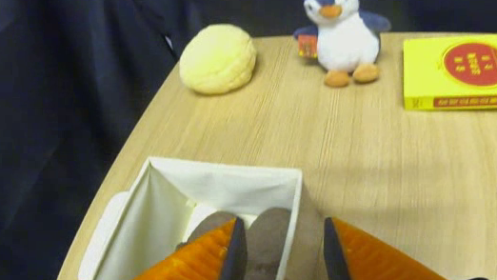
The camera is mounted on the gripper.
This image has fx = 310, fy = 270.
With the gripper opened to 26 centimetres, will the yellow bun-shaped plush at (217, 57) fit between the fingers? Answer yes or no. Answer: Yes.
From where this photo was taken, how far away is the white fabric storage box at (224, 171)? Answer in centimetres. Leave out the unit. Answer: 31.0
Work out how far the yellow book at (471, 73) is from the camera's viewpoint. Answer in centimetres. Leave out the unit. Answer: 46.9
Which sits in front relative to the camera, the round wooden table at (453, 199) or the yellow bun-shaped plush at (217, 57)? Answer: round wooden table
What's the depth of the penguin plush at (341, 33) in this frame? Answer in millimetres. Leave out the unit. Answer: 549
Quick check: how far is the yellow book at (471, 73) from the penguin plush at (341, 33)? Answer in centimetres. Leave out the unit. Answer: 25.0
